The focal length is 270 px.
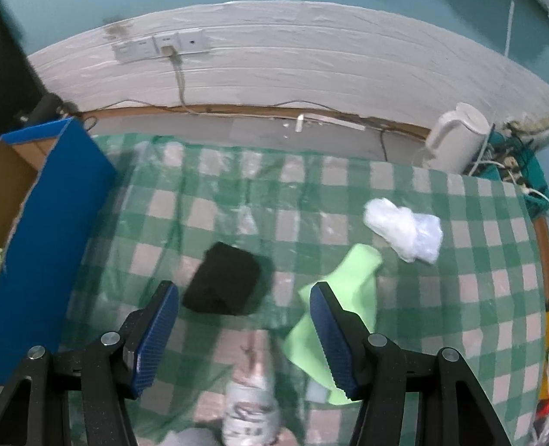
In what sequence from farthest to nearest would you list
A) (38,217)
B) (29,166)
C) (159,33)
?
(159,33)
(29,166)
(38,217)

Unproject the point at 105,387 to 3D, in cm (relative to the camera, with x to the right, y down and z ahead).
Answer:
(-4.3, 4.4, 5.0)

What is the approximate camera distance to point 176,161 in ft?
1.02

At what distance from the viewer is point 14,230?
15.7 cm

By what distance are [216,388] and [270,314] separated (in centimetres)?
9.2

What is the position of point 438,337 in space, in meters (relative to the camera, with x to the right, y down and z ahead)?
(0.187, 0.126, 0.237)

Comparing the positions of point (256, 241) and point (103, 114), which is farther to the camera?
point (103, 114)

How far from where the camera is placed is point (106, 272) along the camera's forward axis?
24.4cm

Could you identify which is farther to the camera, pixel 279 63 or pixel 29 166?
pixel 279 63

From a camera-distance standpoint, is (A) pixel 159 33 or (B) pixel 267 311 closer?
(B) pixel 267 311

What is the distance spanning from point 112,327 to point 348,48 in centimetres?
80.6

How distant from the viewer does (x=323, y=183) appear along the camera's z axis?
1.002 feet

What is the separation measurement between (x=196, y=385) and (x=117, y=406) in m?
0.21

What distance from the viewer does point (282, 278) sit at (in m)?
0.27

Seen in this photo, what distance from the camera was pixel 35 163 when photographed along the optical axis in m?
0.31

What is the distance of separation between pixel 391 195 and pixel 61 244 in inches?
15.23

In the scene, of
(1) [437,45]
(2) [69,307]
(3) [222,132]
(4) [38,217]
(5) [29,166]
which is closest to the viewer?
(4) [38,217]

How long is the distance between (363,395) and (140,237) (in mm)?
272

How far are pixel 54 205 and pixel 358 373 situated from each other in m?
0.30

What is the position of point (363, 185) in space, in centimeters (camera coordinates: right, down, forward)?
(10.6, -4.3, 30.3)

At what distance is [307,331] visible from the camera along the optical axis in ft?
0.81

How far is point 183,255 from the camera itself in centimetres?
27.1

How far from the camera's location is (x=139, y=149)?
0.32 metres
